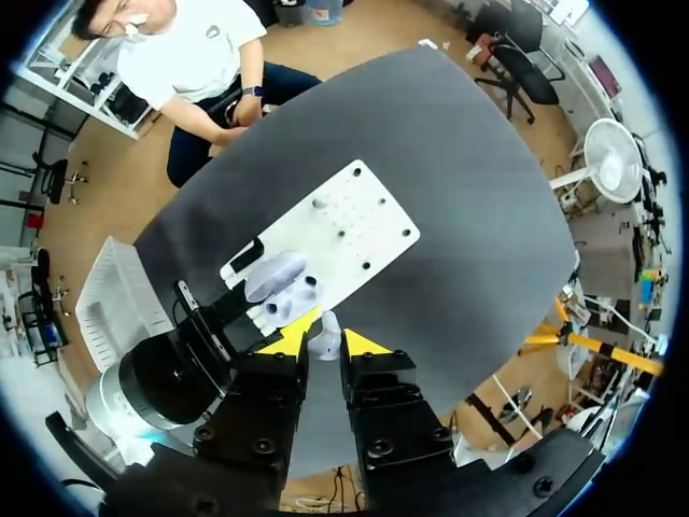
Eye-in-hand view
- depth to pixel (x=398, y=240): 339 millimetres
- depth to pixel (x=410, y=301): 343 millimetres
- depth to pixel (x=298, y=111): 359 millimetres
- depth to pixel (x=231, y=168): 363 millimetres
